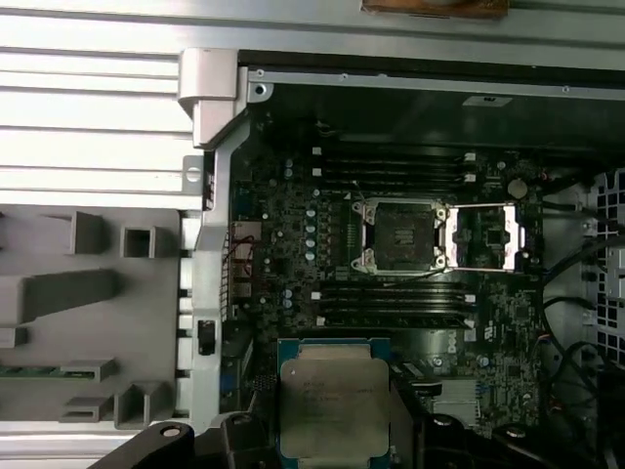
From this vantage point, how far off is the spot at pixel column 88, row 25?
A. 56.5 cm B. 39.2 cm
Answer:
B
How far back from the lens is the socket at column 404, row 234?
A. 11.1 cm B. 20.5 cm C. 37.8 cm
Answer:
C
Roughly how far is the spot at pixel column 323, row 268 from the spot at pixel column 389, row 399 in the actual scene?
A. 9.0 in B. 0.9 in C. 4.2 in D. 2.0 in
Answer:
A
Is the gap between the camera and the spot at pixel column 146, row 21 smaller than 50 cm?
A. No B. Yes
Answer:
B
